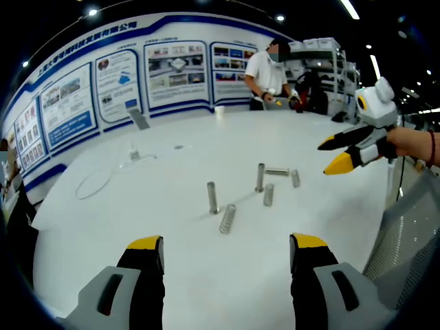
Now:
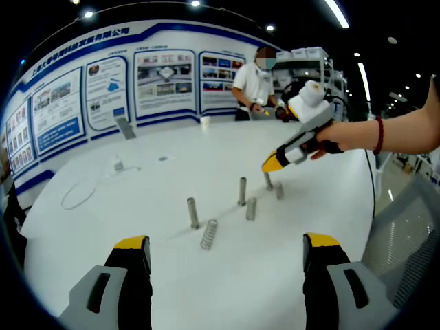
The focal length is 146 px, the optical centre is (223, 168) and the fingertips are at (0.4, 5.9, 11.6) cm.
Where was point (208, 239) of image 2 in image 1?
[226, 223]
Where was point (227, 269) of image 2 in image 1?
[246, 253]
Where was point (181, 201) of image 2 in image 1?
[198, 186]
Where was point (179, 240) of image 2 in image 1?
[198, 224]
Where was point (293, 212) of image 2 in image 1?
[308, 199]
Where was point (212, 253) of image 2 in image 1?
[231, 237]
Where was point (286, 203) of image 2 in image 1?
[301, 190]
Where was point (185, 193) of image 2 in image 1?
[203, 179]
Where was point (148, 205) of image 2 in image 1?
[166, 192]
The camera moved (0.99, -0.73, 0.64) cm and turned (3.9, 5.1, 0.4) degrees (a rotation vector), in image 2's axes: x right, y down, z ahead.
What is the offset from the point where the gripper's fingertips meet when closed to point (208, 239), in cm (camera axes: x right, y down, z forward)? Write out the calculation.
Same point in image 1: (226, 223)
Lens distortion: small
Corrected for the turn = (226, 223) rotated by (-3.9, -5.1, -0.4) degrees = (213, 235)
Disparity in x = 213 − 208 = 5 px, too small to triangulate
Depth ≈ 19.9 cm
Right of the camera ≈ -2.3 cm
Down from the camera ≈ 10.6 cm
Offset = (right, down, depth) − fingertips = (-2.3, 10.6, 19.9) − (0.4, 5.9, 11.6) = (-2.7, 4.7, 8.3) cm
If I closed now, would that point be between the fingertips? no
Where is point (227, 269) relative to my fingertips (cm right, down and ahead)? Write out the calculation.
Same point in image 1: (246, 253)
Lens distortion: too large to triangulate
Depth ≈ 15.7 cm
Right of the camera ≈ 0.5 cm
Down from the camera ≈ 13.1 cm
Offset = (right, down, depth) − fingertips = (0.5, 13.1, 15.7) − (0.4, 5.9, 11.6) = (0.1, 7.2, 4.1) cm
If I closed now, would that point be between the fingertips? no
